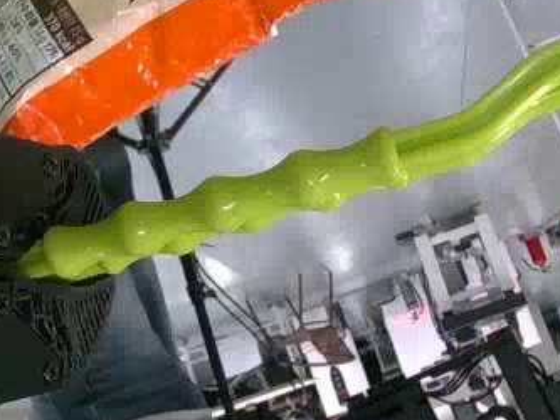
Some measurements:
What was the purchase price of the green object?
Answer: The photo cannot show that.
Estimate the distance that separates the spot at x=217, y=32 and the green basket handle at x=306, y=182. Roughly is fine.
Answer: About 7 cm.
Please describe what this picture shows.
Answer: A glossy yellow-green handle with a wavy grip extends across the view from a black gripper, with part of an orange and white package above it and a grey floor, a black stand and various equipment in the background.
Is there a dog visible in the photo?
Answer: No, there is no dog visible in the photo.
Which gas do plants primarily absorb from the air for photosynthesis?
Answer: Carbon dioxide.
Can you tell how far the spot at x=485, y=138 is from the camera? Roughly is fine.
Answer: About 15 cm.
